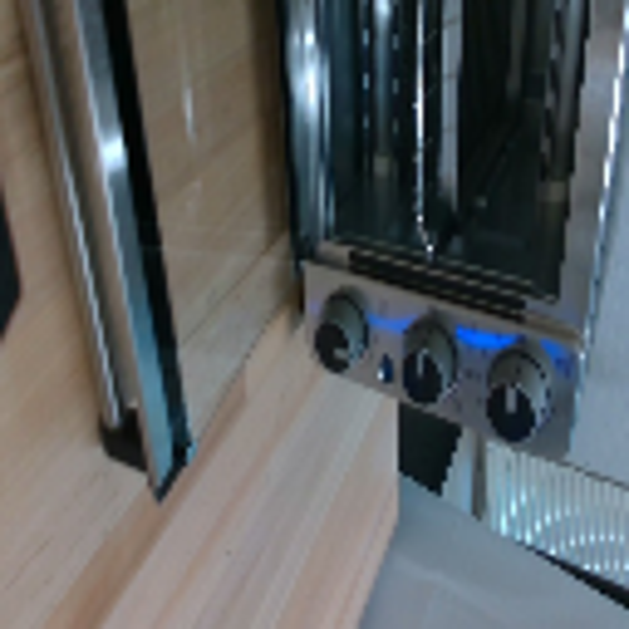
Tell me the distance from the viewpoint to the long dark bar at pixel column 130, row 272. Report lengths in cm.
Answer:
26.5
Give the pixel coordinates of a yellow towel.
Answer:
no yellow towel in view
